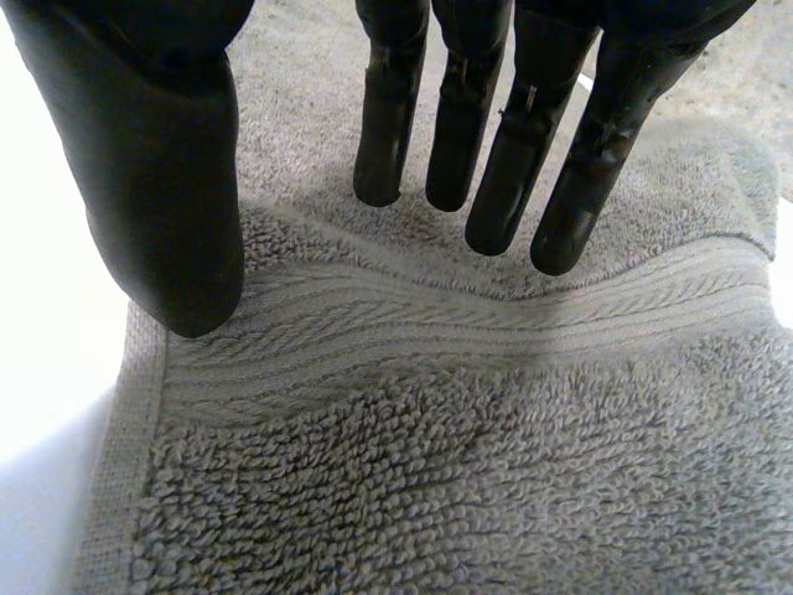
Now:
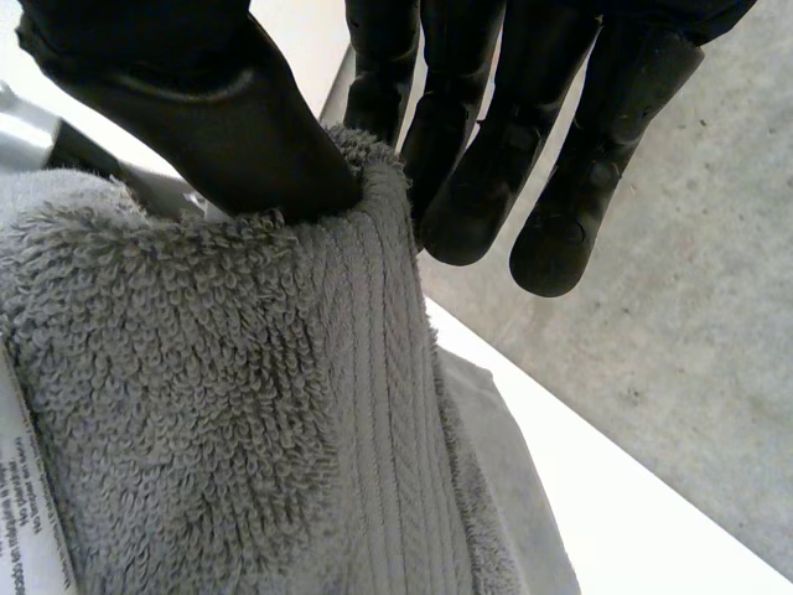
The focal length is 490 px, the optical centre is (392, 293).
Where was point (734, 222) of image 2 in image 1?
out of view
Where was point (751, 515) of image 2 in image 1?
out of view
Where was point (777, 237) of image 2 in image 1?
out of view
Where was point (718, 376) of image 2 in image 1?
out of view
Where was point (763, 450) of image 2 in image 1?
out of view
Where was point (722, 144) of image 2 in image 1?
out of view
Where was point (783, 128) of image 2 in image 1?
out of view
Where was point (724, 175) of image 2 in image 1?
out of view
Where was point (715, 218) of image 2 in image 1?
out of view
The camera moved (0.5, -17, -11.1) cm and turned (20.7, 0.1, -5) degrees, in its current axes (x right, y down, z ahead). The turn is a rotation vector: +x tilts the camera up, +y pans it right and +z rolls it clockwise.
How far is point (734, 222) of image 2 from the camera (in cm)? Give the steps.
In image 1: out of view, so can't triangulate
Depth ≈ 61.0 cm
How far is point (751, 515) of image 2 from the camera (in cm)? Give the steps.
In image 1: out of view, so can't triangulate
Depth ≈ 60.8 cm
